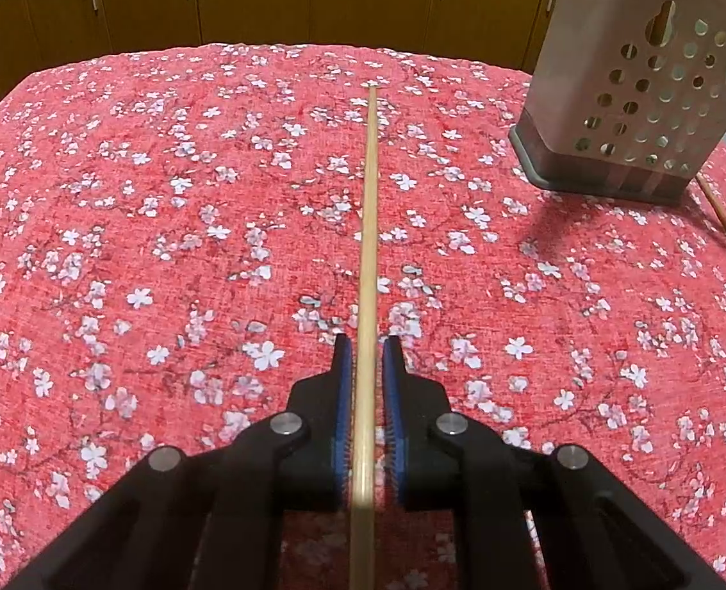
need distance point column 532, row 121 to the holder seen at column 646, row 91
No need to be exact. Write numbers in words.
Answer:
seven centimetres
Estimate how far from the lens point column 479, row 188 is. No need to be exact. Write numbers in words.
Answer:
nineteen centimetres
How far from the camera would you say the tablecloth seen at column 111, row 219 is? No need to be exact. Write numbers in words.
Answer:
fifteen centimetres
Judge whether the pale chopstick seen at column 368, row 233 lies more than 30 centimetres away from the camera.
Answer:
no
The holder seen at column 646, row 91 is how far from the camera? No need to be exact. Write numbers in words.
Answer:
thirteen centimetres
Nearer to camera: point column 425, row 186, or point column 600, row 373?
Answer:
point column 600, row 373
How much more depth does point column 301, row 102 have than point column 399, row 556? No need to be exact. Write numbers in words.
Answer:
twelve centimetres
